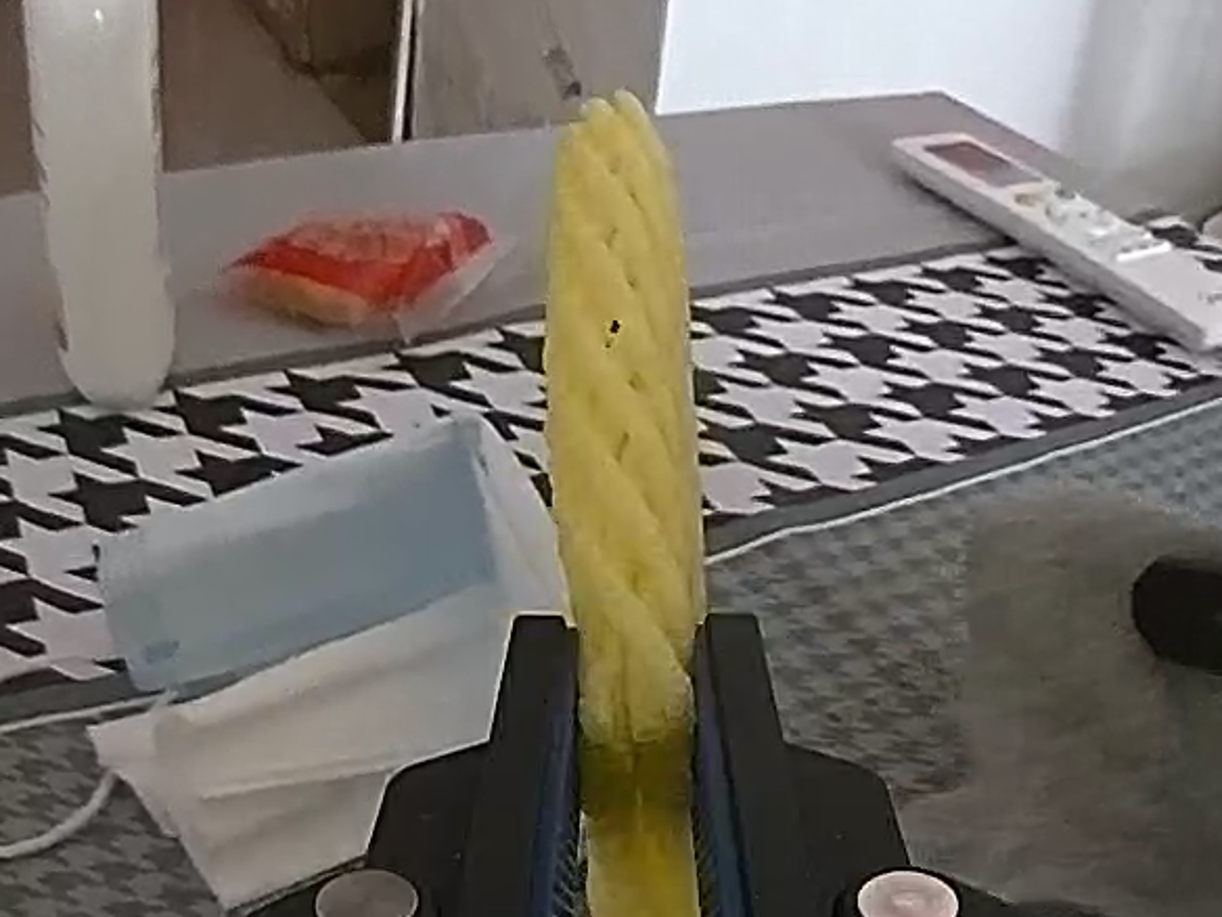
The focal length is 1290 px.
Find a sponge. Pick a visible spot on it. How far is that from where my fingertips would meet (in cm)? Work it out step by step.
Where the fingertips would meet: pixel (627, 657), depth ≈ 13.1 cm
Sponge: pixel (624, 446), depth ≈ 12.8 cm
Forward = object depth - fingertip depth = 12.8 - 13.1 = -0.3 cm
Right of the fingertips ≈ 0.0 cm
Down from the fingertips ≈ -2.2 cm
Straight-line distance = √(forward² + right² + down²) = √((-0.3)² + 0.0² + (-2.2)²) = 2.2 cm
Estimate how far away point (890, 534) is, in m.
0.349
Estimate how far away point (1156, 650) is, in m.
0.208
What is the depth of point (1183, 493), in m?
0.378
